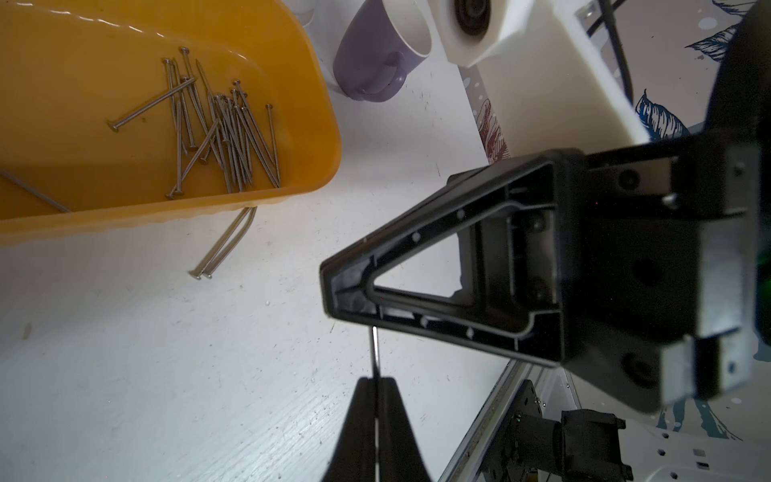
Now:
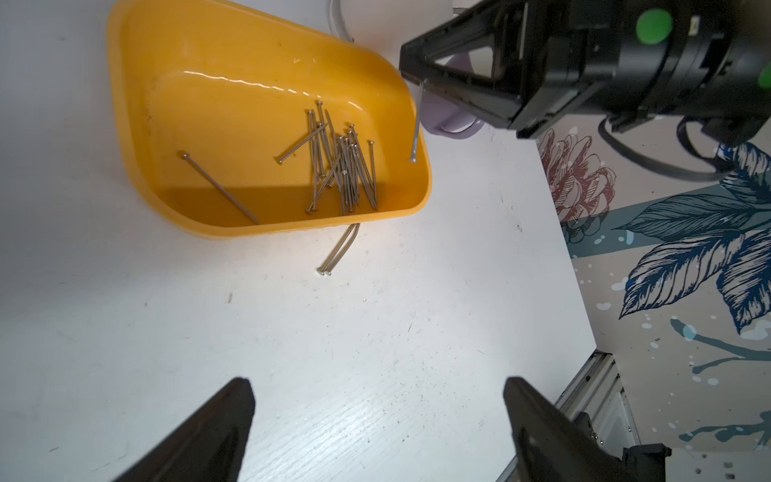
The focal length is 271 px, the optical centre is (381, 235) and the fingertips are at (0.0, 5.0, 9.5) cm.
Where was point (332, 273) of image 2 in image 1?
[215, 276]
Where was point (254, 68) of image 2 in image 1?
out of view
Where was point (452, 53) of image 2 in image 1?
out of view
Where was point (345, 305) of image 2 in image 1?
[237, 314]
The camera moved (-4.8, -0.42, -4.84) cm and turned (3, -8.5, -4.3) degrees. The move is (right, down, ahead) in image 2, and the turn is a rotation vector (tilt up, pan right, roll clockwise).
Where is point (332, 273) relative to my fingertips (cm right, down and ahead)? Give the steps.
Same point in image 1: (215, 276)
Lens distortion: small
With the camera's turn undone = (215, 276) rotated by (-3, 8.5, 4.3) degrees = (262, 277)
Shift in x = 262 − 332 = -70 px
Pixels from centre = 262 − 381 = -119 px
Depth = (focal length × move right − pixels from centre × move ahead) ÷ shift = (271 × (-4.8) − (-119) × (-4.84)) ÷ (-70) = (-1300.8 − 575.96) ÷ (-70) = -1876.76 ÷ (-70) = 26.8 cm
Right of the camera ≈ -4.9 cm
Down from the camera ≈ 3.5 cm
Offset = (right, down, depth) − fingertips = (-4.9, 3.5, 26.8) − (0.0, 5.0, 9.5) = (-4.9, -1.5, 17.3) cm
Would the fingertips close on that exact spot? no
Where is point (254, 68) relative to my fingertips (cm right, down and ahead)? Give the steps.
Same point in image 1: out of view, so can't triangulate
Depth ≈ 24.4 cm
Right of the camera ≈ -11.5 cm
Down from the camera ≈ -14.1 cm
Offset = (right, down, depth) − fingertips = (-11.5, -14.1, 24.4) − (0.0, 5.0, 9.5) = (-11.5, -19.1, 14.9) cm
Would the fingertips close on that exact spot? no
